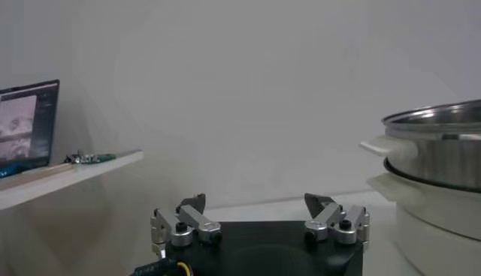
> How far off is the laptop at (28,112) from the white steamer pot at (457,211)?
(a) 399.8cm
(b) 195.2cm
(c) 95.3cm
(c) 95.3cm
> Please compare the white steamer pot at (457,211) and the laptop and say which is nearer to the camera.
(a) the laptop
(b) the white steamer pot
(b) the white steamer pot
